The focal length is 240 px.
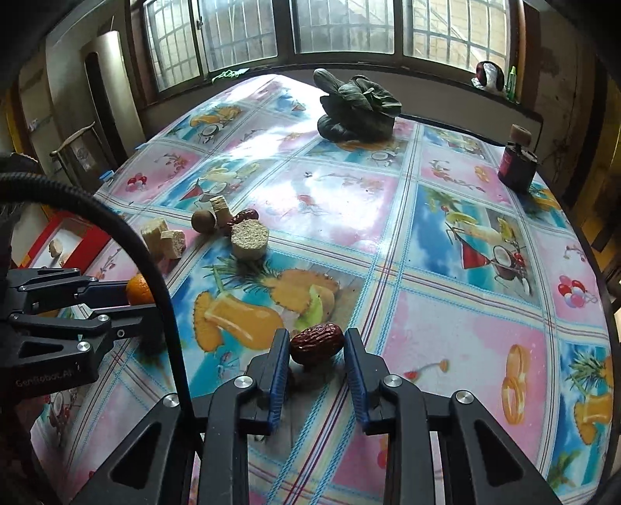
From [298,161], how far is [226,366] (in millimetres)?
252

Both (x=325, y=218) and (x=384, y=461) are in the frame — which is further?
(x=325, y=218)

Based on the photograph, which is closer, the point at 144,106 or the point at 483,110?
the point at 483,110

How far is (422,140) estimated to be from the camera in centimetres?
32.9

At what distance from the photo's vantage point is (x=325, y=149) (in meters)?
0.303

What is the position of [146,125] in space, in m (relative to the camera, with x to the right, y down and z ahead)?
(-1.405, -1.277, 1.361)

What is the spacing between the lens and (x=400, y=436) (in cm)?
5.2

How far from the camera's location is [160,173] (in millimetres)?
307

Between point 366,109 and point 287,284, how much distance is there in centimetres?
30.8

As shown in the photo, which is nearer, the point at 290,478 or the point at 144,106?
the point at 290,478

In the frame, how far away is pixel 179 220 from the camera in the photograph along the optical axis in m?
0.223

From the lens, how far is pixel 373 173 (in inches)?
9.83

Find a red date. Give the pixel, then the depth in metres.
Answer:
(316, 343), 0.114 metres

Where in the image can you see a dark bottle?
(516, 163)

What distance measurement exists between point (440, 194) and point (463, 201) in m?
0.028

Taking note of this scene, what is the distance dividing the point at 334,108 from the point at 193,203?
0.256 meters

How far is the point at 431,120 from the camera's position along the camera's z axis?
40.6 cm

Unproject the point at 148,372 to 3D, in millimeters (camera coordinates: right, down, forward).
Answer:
(-111, 65, 124)

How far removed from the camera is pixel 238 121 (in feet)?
1.176
